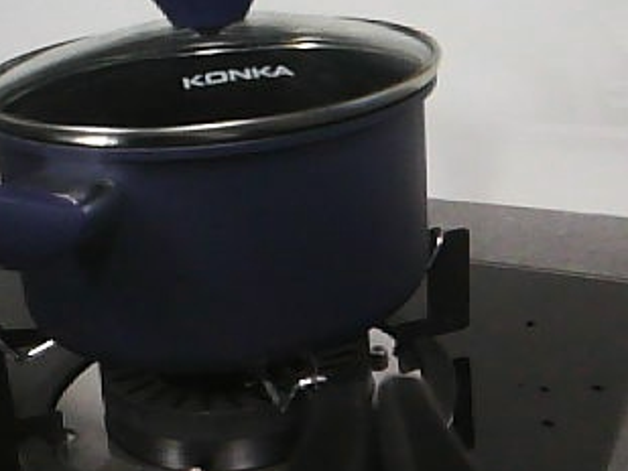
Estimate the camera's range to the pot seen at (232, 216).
roughly 315 millimeters
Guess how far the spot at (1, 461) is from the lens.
roughly 415 millimeters
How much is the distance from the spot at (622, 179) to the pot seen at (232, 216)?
roughly 364 millimeters
